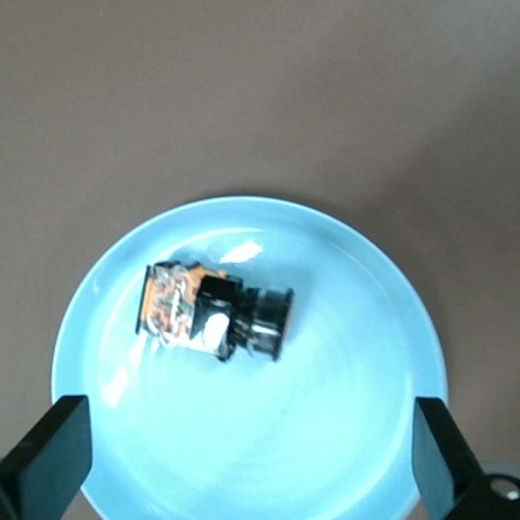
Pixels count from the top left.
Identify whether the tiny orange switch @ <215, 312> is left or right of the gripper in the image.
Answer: left
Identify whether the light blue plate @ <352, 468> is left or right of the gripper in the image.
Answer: right
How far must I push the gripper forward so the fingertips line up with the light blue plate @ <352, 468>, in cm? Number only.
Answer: 9.4
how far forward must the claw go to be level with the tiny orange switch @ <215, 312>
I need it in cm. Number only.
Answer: 7.9
